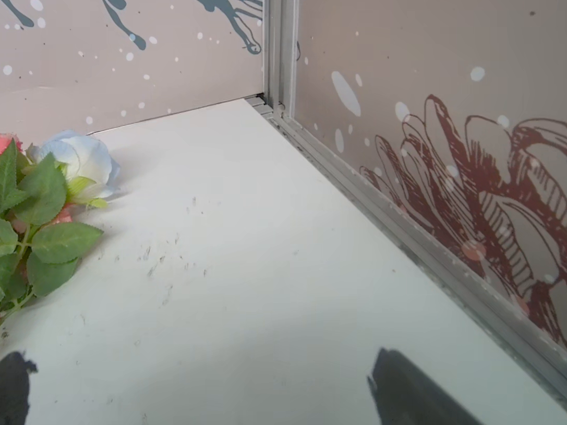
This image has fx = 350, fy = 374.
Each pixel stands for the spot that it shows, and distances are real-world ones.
**Based on this photo, what's the distance between the point at (63, 209) and the point at (137, 157)?**
5.5 in.

**does the point at (150, 130) sit closer to the lens than the point at (63, 209) does
(Y/N)**
N.

**How far does the point at (425, 338) lie from the point of view of this shot?**
10.4 in.

**Taking depth into account, what's the distance between the point at (175, 283) and the point at (150, 130)?**
9.9 in.

**What's the depth to the point at (145, 138)?**
16.9 in.

